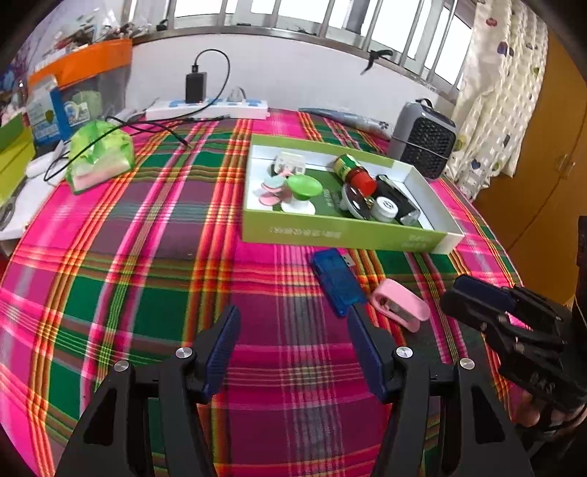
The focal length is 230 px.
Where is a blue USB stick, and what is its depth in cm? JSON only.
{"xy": [337, 281], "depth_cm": 15.8}
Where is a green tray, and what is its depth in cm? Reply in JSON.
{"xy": [330, 231], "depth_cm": 17.9}
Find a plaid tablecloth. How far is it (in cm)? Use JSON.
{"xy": [147, 257], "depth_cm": 15.2}
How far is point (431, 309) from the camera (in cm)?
17.3
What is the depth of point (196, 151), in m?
0.262
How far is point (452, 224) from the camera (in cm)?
22.3
